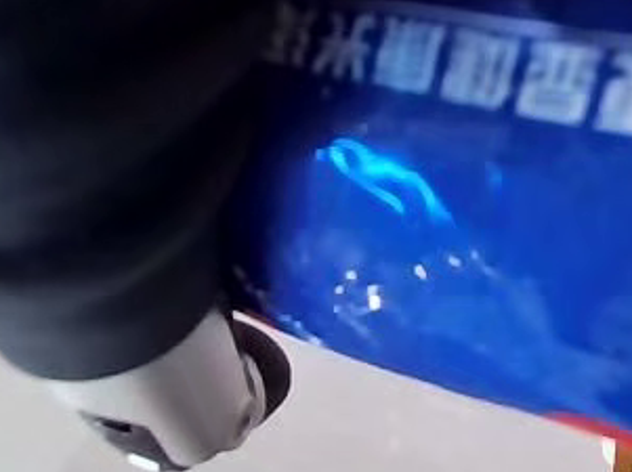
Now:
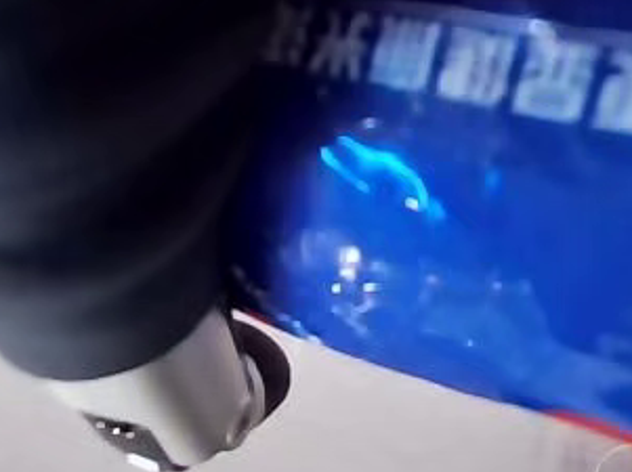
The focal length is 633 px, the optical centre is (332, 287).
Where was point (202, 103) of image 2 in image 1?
on the gripper
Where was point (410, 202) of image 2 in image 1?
moved
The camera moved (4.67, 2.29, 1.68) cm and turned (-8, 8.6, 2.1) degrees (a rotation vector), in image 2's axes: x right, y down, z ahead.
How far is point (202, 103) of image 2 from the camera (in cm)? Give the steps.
In image 1: it moves with the camera, so can't triangulate
Estimated depth: about 6.9 cm
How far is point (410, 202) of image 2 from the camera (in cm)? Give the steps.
In image 1: it moved, so can't triangulate
Estimated depth: about 7.2 cm
